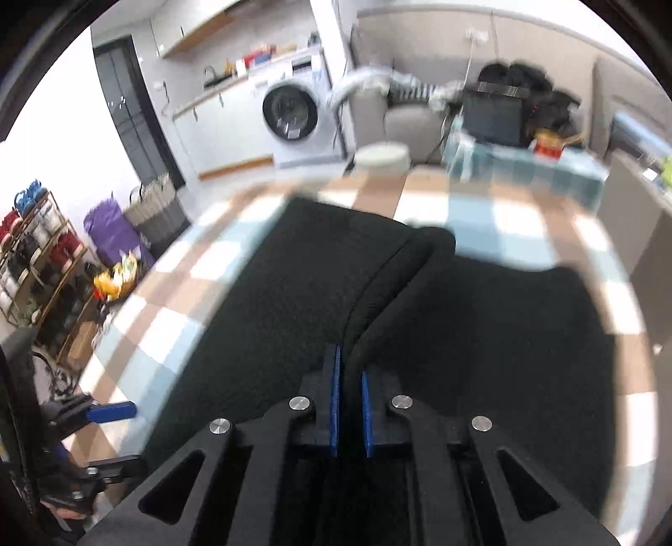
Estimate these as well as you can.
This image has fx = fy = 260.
**How far back from the lens is the spot at (436, 427)?**
2.4 in.

**From this vantage point, how far off is the black garment at (273, 286)?**
The camera is 7.0 in from the black garment at (273, 286).

**What's the camera's distance to the spot at (544, 185)?**
It's about 26.3 in away.

